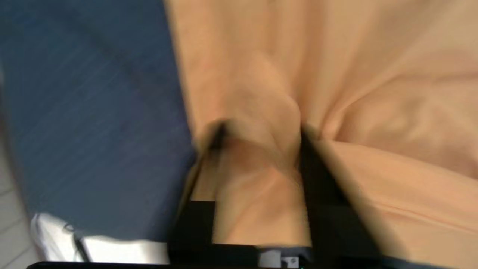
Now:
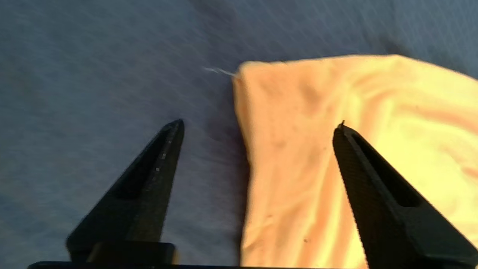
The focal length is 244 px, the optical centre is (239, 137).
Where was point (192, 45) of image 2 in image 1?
out of view
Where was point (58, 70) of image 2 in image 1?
out of view
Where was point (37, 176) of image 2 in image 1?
out of view
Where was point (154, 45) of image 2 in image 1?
out of view
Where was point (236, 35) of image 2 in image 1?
out of view
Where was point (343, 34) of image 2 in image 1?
out of view
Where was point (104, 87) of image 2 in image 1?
out of view
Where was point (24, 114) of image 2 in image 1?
out of view
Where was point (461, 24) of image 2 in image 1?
out of view
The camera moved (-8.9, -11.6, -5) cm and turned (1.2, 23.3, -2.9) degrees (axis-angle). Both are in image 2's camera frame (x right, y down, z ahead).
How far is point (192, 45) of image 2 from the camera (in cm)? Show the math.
Same point in image 1: out of view, so can't triangulate
Depth by eye ≈ 12.0 cm
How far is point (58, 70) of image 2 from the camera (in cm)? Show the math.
Same point in image 1: out of view, so can't triangulate
Depth by eye ≈ 10.3 cm
